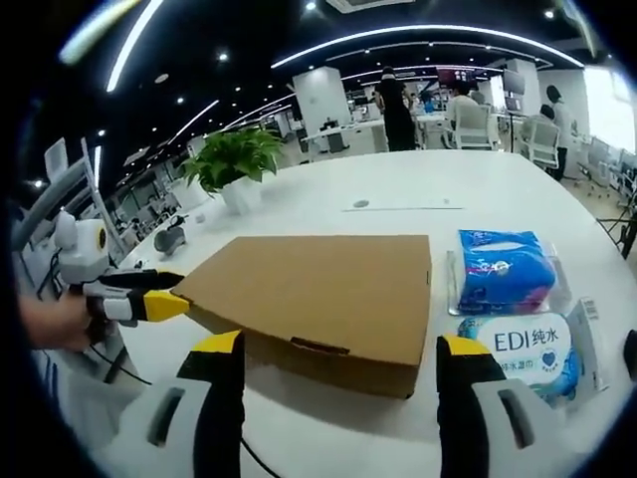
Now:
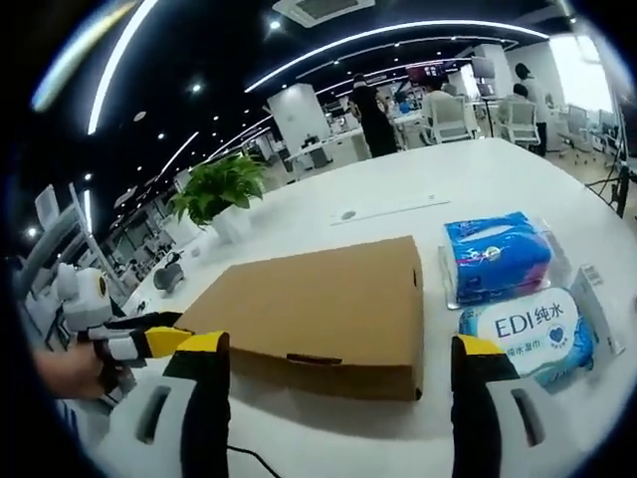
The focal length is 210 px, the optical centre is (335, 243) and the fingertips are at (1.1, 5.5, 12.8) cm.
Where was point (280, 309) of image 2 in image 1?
[288, 289]
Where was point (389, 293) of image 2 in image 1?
[402, 289]
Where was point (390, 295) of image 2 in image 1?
[403, 291]
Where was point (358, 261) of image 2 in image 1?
[373, 252]
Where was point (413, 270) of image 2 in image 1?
[427, 271]
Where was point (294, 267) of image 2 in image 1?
[305, 248]
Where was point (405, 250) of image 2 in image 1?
[420, 249]
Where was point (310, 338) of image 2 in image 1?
[316, 323]
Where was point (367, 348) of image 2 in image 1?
[375, 341]
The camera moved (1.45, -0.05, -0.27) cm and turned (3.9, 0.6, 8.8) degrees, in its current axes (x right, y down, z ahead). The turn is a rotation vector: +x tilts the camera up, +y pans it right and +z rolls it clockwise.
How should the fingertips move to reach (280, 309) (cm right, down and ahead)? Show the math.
Same point in image 1: (288, 289)
Lens distortion: too large to triangulate
Depth ≈ 18.9 cm
Right of the camera ≈ -5.3 cm
Down from the camera ≈ 6.3 cm
From the fingertips = (right, down, depth) − fingertips = (-5.3, 6.3, 18.9) − (1.1, 5.5, 12.8) = (-6.4, 0.8, 6.1) cm
Between the fingers? no
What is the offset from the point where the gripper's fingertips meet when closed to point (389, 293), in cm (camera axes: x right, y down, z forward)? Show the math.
Same point in image 1: (402, 289)
Lens distortion: too large to triangulate
Depth ≈ 16.1 cm
Right of the camera ≈ 4.4 cm
Down from the camera ≈ 4.0 cm
From the fingertips = (right, down, depth) − fingertips = (4.4, 4.0, 16.1) − (1.1, 5.5, 12.8) = (3.3, -1.5, 3.3) cm
Between the fingers? no
